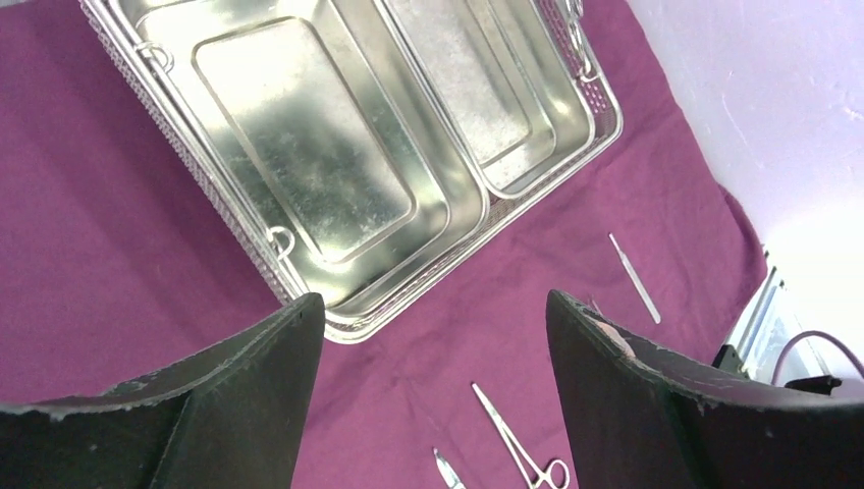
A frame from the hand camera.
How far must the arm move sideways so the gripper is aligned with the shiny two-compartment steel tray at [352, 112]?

left by 6.3 centimetres

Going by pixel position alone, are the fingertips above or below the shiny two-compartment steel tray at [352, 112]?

below

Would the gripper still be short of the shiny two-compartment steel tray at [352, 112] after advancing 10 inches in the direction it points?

nope

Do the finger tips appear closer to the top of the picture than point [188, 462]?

yep

